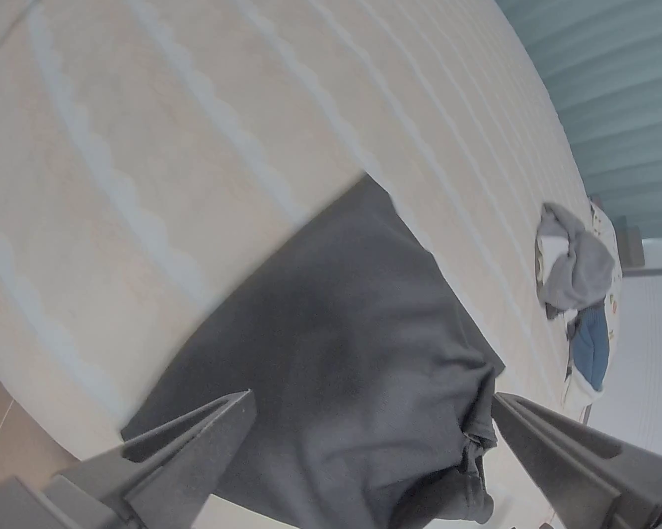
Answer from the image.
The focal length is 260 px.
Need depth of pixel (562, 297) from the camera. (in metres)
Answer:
0.318 m
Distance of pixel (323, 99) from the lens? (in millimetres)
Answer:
187 mm
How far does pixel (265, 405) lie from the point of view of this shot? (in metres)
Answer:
0.135 m
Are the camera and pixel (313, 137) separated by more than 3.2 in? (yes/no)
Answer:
yes
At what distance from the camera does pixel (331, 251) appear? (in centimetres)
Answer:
16.7 cm
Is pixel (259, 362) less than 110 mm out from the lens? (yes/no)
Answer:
no
